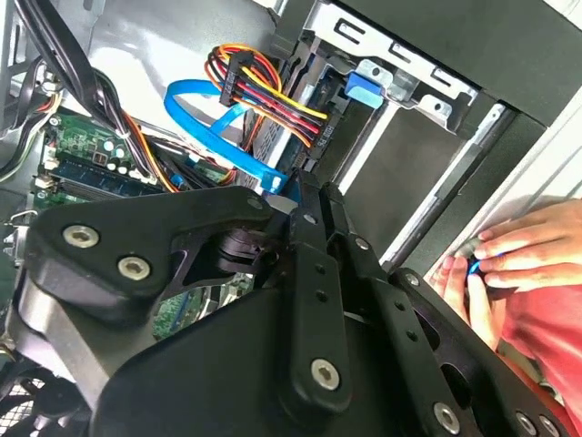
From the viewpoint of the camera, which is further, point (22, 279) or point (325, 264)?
point (325, 264)

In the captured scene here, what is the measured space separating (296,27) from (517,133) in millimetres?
111

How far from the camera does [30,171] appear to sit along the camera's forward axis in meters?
0.32

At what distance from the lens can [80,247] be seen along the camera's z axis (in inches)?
2.62

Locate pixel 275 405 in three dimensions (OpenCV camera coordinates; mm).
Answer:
(-2, 32, 61)

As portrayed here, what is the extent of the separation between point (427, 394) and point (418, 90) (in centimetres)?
13.8

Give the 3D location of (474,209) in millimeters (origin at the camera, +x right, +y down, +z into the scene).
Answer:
(95, -4, 184)

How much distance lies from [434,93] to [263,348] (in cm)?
14.5

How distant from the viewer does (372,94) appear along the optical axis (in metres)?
0.16

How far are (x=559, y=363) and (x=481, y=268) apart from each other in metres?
0.33

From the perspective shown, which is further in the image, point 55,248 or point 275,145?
point 275,145

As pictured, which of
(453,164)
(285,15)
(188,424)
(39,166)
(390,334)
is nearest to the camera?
(188,424)

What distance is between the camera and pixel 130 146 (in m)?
0.25

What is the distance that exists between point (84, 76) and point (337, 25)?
0.431 feet

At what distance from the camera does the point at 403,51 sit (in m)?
0.14

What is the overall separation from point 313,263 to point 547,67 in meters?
0.14

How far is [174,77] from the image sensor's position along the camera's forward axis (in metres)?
0.30

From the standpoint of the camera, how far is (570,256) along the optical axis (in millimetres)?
362

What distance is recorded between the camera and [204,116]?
1.036ft

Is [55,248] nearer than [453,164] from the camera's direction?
Yes

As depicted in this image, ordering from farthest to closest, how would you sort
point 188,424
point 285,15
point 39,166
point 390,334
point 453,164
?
1. point 39,166
2. point 453,164
3. point 285,15
4. point 390,334
5. point 188,424

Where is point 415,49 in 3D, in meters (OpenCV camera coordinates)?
(0.050, -0.067, 0.143)

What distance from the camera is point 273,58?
27.3 centimetres
